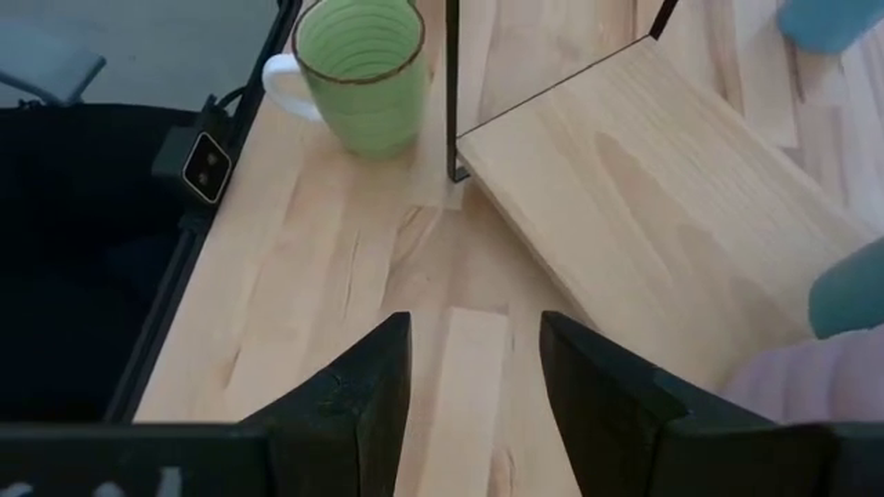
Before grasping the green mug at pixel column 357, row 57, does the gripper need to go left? yes
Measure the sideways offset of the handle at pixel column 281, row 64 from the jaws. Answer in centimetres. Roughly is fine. Around 12 cm left.
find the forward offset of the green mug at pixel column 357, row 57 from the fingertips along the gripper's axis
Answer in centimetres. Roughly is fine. 27 cm ahead.
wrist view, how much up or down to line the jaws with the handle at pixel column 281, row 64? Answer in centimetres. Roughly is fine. 7 cm up relative to the gripper axis.
